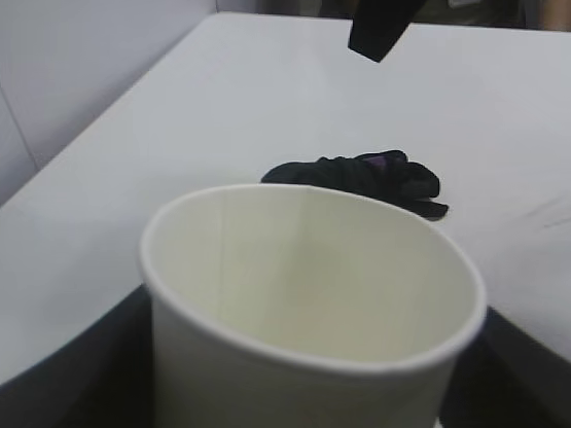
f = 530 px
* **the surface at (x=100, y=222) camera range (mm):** 421
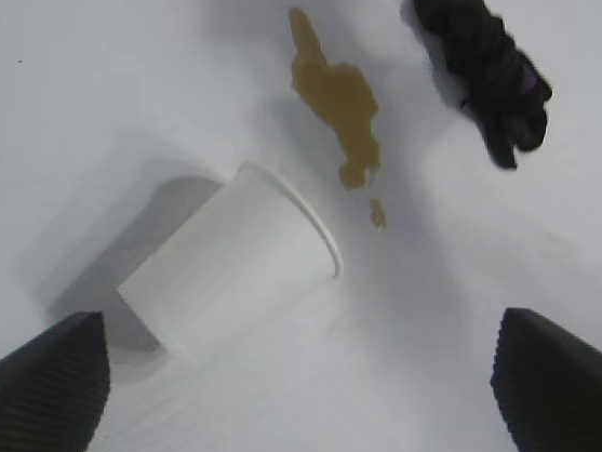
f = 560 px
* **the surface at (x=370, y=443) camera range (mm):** 322
